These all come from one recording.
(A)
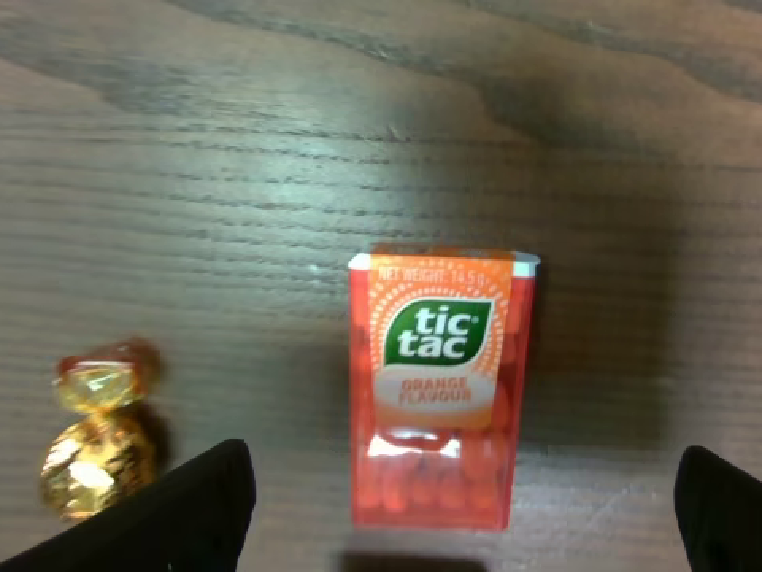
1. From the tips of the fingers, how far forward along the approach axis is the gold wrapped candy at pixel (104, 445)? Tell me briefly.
1.1cm more.
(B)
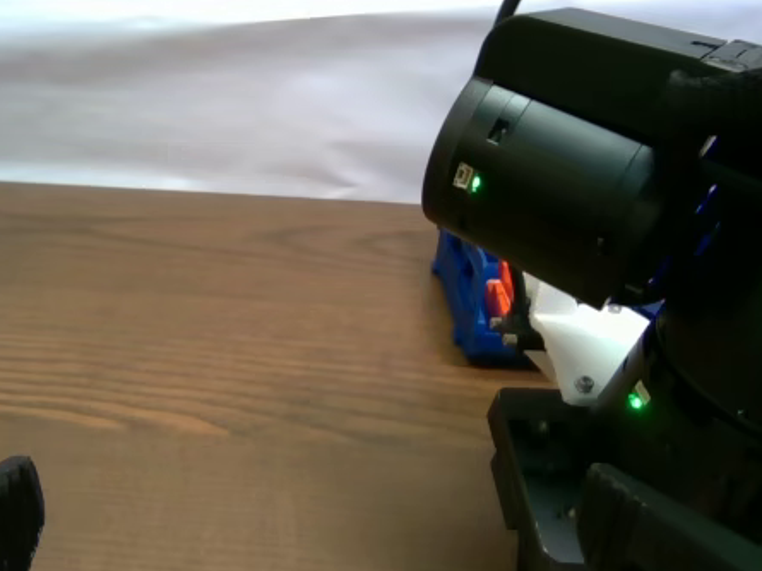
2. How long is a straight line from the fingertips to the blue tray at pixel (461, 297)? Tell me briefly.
About 33.2cm.
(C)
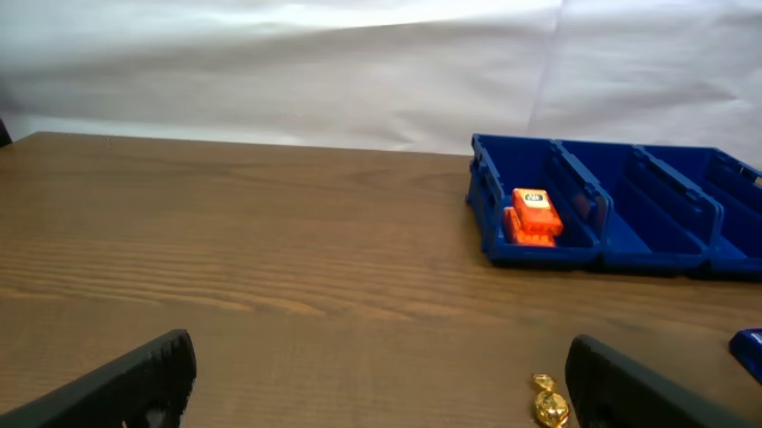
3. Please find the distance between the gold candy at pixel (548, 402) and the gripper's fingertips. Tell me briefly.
Close to 21.7cm.
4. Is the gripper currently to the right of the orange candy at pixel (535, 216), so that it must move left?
No.
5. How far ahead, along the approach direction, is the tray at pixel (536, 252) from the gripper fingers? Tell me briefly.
Roughly 24.7cm.
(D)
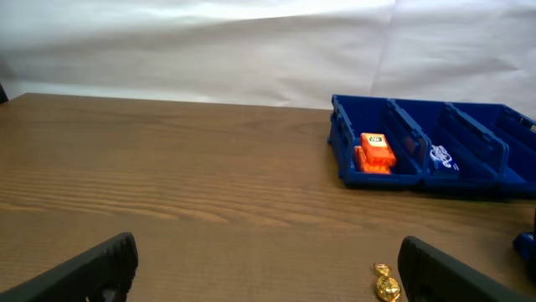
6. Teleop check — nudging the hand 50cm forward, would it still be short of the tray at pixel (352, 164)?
No.
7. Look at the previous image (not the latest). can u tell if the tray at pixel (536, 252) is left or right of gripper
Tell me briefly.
I'd say right.
